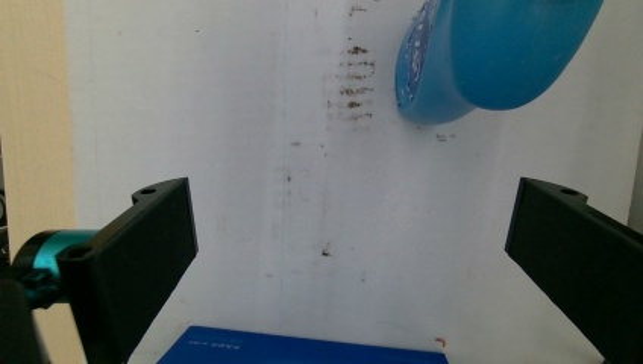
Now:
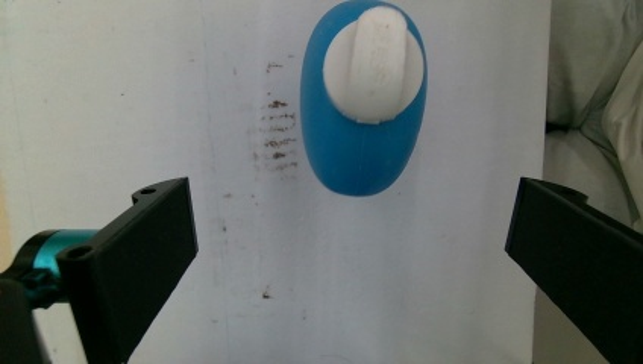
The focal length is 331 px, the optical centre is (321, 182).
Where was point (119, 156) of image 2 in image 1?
[187, 95]
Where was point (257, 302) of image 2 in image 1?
[315, 259]
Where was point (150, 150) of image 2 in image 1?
[220, 91]
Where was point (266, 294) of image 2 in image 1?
[325, 252]
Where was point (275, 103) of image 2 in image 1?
[355, 49]
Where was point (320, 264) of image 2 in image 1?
[386, 224]
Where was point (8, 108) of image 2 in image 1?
[83, 39]
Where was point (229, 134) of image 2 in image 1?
[304, 78]
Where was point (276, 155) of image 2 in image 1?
[351, 104]
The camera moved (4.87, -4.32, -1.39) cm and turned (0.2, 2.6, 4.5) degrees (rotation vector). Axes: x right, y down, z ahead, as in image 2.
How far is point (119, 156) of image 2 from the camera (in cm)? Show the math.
In image 1: (187, 95)
Lens distortion: small
Without the rotation = (187, 95) rotated by (-0.2, -2.6, -4.5) degrees = (163, 106)
Parallax in y = 106 - 156 = -50 px
Pixels from centre = 106 - 182 = -76 px
Depth = (focal length * move down - pixels from centre * move ahead) / parallax = (331 * (-4.32) - (-76) * (-1.39)) / (-50) = (-1429.92 - 105.64) / (-50) = -1535.56 / (-50) = 30.7 cm
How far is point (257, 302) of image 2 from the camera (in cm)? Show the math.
In image 1: (315, 259)
Lens distortion: small
Without the rotation = (315, 259) rotated by (-0.2, -2.6, -4.5) degrees = (306, 261)
Parallax in x = 306 - 257 = 49 px
Pixels from centre = 306 - 321 = -15 px
Depth = (focal length * move right - pixels from centre * move ahead) / parallax = (331 * 4.87 - (-15) * (-1.39)) / 49 = (1611.97 - 20.85) / 49 = 1591.12 / 49 = 32.5 cm
